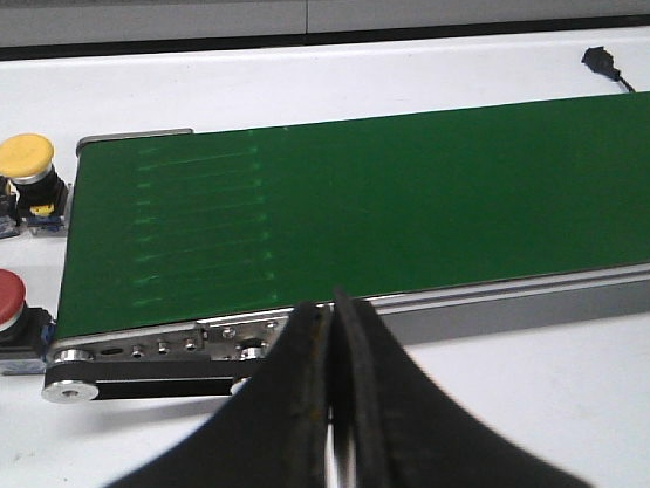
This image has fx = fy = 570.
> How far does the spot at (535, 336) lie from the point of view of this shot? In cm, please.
Approx. 40.1 cm.
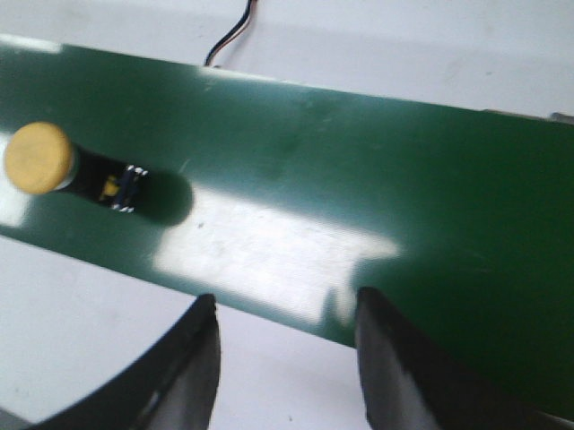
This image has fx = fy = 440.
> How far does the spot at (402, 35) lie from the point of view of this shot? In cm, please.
Approx. 33.9 cm.
